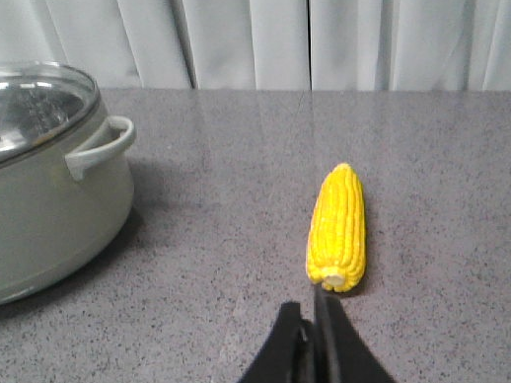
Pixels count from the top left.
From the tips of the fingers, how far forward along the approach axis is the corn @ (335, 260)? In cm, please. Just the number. 26.0
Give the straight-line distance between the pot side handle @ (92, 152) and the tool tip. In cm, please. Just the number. 33.2
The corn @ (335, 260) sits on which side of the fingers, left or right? right
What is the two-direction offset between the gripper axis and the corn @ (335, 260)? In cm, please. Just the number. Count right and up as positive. (2.2, -11.2)
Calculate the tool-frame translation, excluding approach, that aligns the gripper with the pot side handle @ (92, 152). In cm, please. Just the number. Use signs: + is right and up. (-17.4, -2.7)
